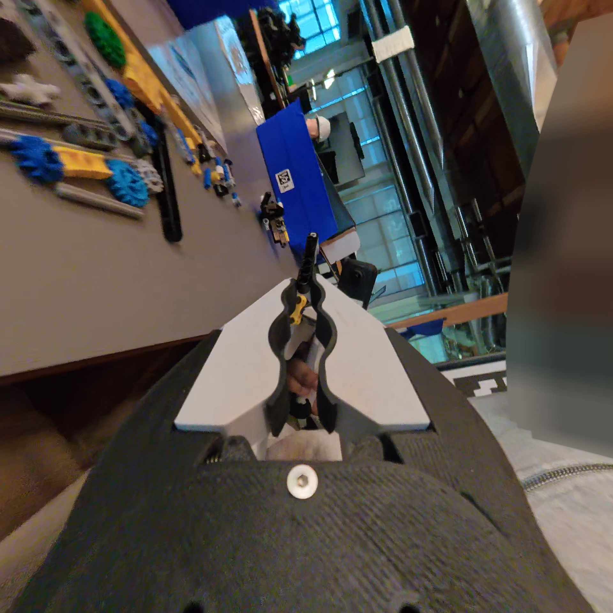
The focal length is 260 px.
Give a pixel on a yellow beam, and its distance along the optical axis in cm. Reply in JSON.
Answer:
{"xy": [79, 162], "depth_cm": 10.1}

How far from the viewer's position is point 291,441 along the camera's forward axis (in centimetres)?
21.5

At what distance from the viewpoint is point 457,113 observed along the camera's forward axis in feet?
12.996

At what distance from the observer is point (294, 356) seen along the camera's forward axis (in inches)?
11.32

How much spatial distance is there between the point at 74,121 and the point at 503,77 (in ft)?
11.289

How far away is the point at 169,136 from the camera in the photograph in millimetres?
188

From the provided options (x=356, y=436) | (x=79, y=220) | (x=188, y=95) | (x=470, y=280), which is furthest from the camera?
(x=470, y=280)

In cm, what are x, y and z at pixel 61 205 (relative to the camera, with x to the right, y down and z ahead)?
(-9.2, -3.8, 9.7)

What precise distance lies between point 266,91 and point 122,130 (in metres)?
2.657

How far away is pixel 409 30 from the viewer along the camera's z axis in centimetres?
224.1

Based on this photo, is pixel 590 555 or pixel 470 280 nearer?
pixel 590 555

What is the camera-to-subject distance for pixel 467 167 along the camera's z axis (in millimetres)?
4199

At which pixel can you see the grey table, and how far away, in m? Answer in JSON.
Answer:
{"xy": [99, 282], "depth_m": 0.103}

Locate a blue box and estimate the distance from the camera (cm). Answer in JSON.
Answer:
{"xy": [298, 179], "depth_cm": 51.8}

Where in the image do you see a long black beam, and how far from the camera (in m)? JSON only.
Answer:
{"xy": [169, 195], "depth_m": 0.153}

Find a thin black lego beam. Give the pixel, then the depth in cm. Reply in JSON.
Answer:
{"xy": [307, 256], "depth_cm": 16.6}

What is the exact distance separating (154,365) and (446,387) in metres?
0.197

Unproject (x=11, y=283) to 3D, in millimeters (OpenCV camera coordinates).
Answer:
(-87, -7, 76)

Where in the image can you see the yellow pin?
(298, 306)

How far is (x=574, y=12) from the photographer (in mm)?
2300

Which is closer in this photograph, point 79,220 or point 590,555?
point 79,220

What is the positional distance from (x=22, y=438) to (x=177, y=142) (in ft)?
0.648

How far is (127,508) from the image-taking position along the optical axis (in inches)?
1.95
